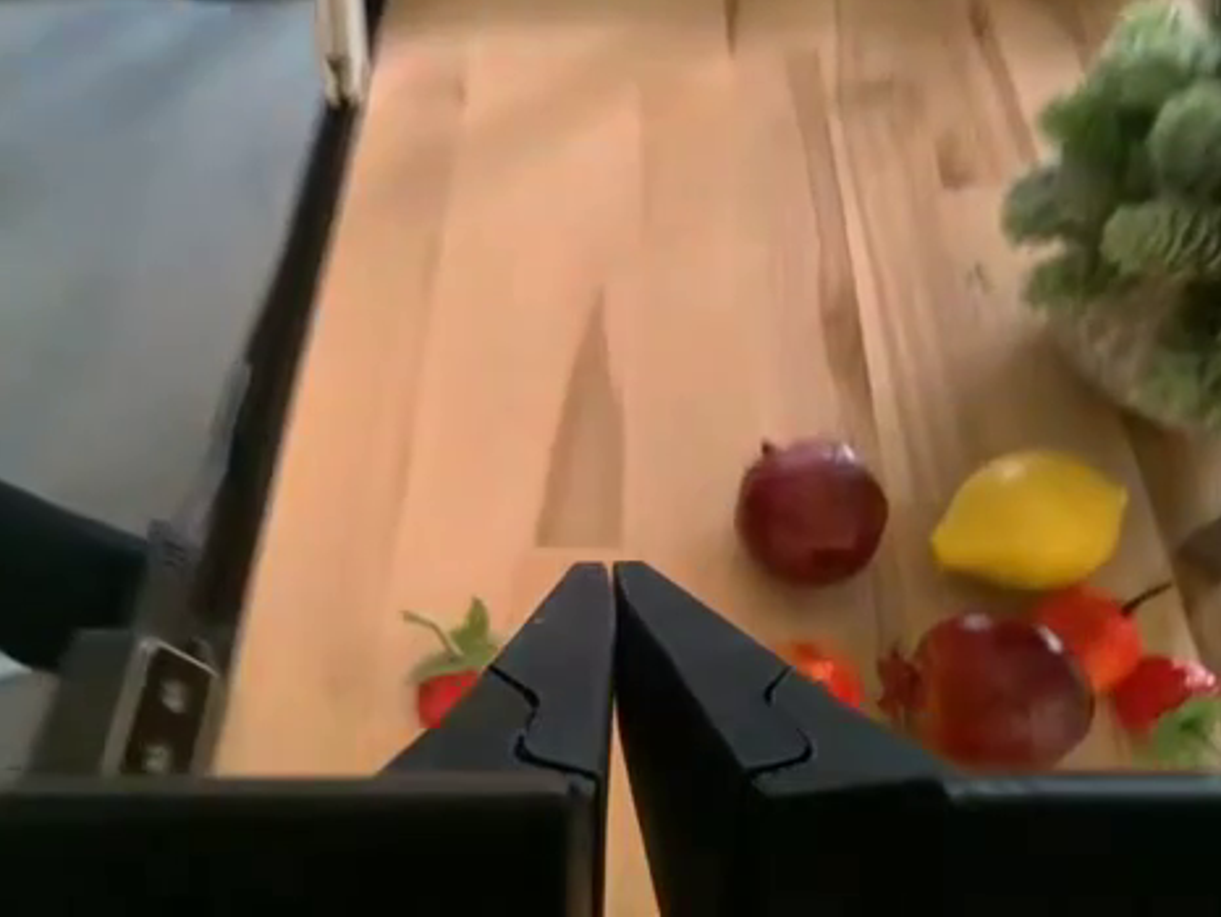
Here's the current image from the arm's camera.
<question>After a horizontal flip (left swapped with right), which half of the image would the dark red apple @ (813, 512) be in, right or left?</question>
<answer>Left.</answer>
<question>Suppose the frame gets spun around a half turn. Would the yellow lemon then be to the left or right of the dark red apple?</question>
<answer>Left.</answer>
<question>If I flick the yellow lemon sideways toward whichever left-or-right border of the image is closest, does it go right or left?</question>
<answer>Right.</answer>
